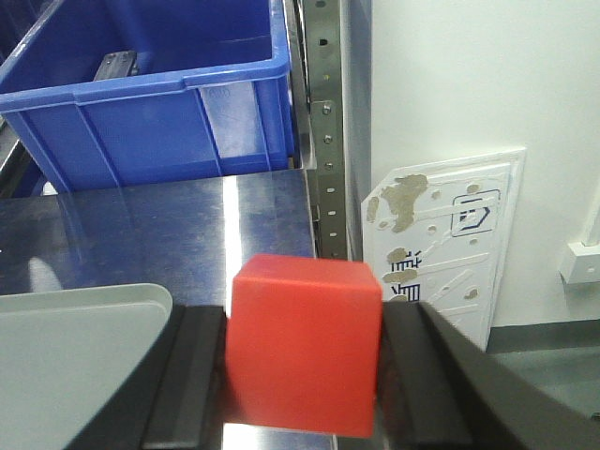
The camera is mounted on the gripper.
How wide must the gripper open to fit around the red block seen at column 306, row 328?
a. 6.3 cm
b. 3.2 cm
b. 3.2 cm
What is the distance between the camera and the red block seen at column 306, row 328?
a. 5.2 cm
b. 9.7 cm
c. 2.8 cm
b. 9.7 cm
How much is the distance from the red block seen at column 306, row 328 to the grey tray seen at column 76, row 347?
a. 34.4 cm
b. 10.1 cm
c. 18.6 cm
a. 34.4 cm
